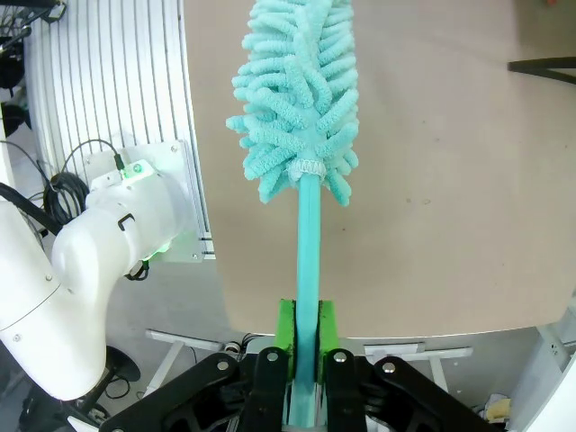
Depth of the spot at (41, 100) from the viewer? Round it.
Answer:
about 0.57m
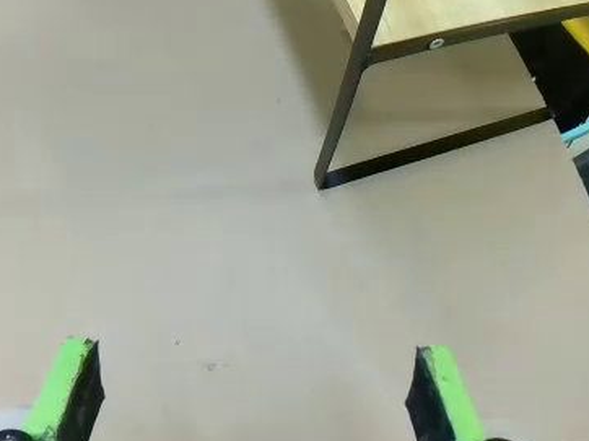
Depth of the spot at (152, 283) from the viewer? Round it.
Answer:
about 0.37m
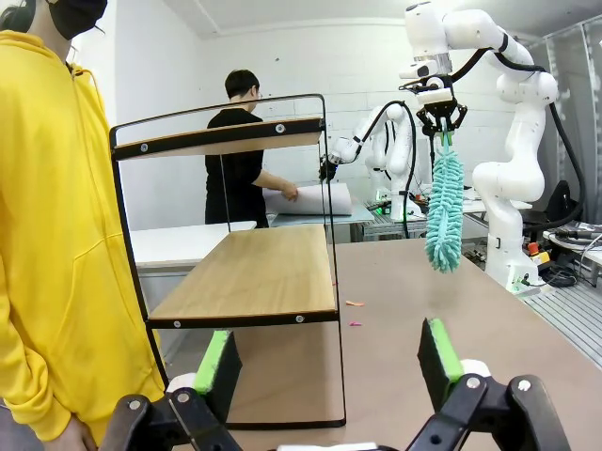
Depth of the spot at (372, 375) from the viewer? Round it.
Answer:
about 0.45m
